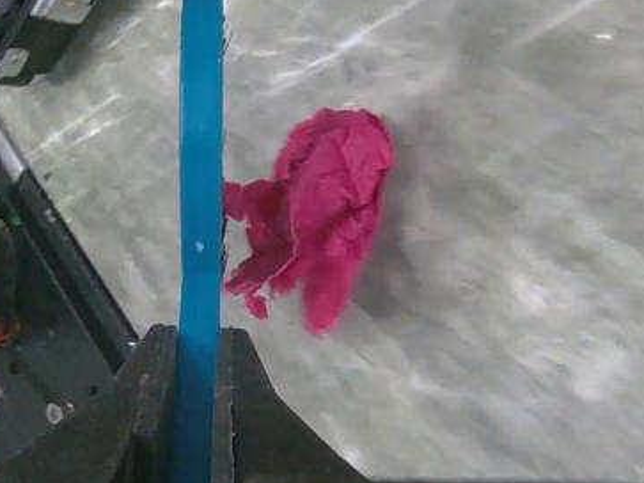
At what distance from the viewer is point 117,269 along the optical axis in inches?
12.90

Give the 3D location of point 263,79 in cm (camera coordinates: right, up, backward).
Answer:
(-2.2, 5.9, -28.2)

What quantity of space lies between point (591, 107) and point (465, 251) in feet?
0.18

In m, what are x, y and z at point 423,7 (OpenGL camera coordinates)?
(0.031, 0.074, -0.249)

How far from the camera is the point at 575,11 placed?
0.23 m

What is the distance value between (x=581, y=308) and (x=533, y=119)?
0.185 feet

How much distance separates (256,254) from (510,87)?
92 mm

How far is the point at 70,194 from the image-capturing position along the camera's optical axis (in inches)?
13.36

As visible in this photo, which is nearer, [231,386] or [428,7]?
[231,386]

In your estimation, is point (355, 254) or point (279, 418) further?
point (355, 254)

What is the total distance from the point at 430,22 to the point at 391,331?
10.1 centimetres

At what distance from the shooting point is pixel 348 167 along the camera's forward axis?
243 mm

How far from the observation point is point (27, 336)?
1.140ft

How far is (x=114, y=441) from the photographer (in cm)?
8.6

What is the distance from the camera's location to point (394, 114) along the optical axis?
0.26 metres

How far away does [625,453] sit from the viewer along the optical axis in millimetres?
229

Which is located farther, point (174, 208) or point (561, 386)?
point (174, 208)
